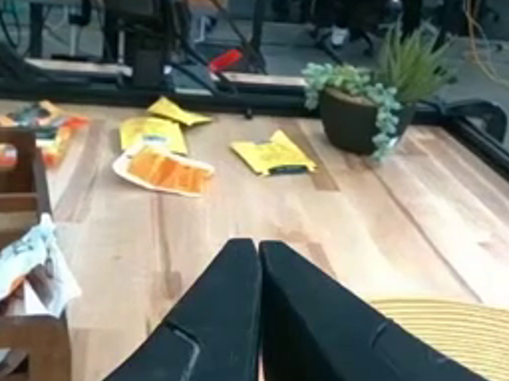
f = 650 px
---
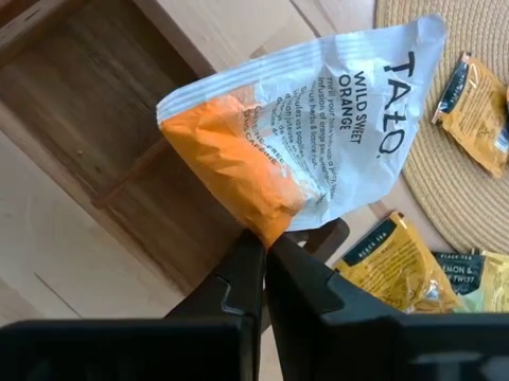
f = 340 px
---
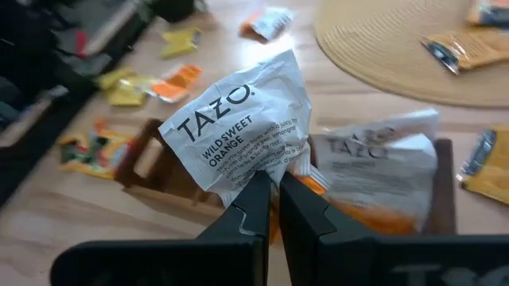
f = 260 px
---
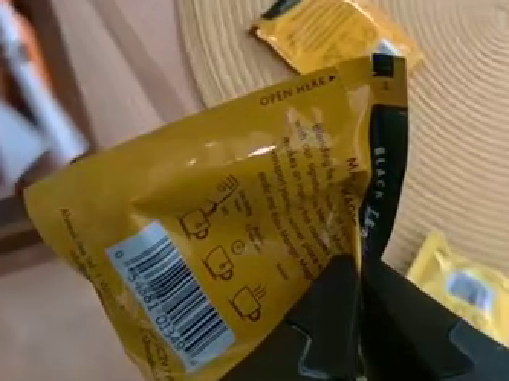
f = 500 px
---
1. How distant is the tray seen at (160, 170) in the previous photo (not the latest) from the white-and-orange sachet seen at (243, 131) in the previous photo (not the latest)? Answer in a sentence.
They're about 7.6 inches apart.
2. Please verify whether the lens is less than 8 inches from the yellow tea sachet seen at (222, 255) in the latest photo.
yes
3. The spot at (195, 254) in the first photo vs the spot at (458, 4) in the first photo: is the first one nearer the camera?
yes
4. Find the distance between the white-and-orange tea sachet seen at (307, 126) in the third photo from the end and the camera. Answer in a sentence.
I'd estimate 3.7 inches.
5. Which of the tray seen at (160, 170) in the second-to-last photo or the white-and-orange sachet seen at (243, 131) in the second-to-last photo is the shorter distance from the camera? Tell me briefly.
Should be the white-and-orange sachet.
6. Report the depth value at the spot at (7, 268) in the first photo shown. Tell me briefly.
Looks like 10.8 inches.
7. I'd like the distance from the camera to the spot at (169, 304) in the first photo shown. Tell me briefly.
Roughly 15.9 inches from the viewpoint.
